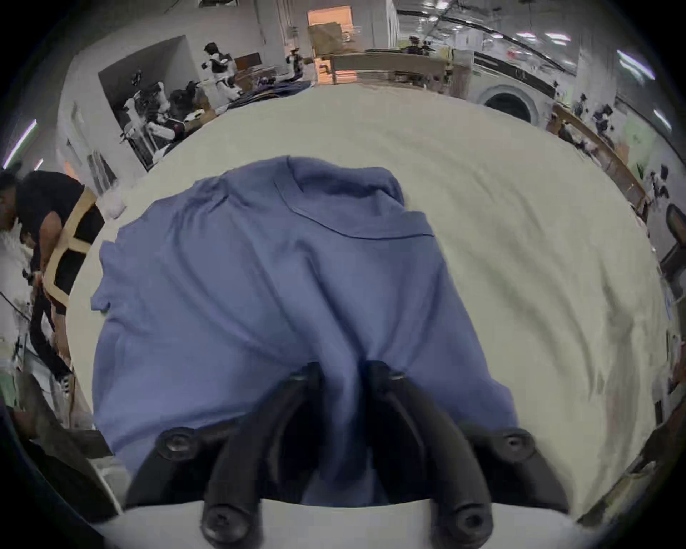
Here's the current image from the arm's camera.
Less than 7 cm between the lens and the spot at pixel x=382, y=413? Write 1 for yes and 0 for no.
0
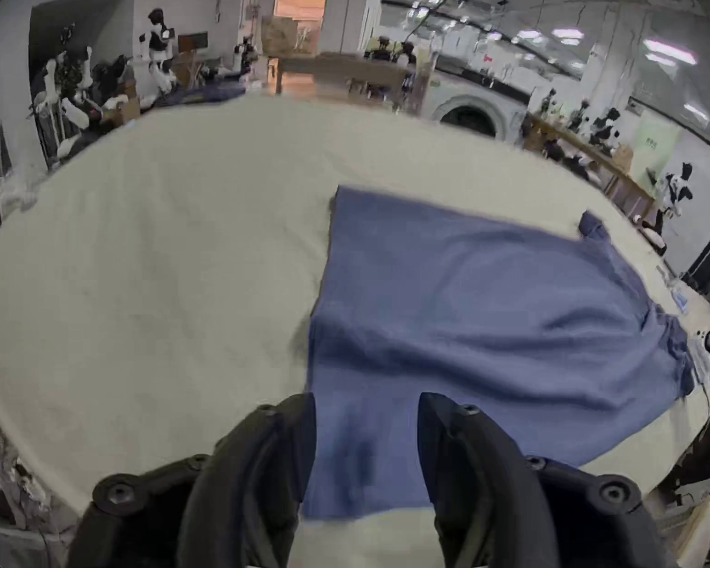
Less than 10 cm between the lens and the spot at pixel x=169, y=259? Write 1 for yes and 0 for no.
0
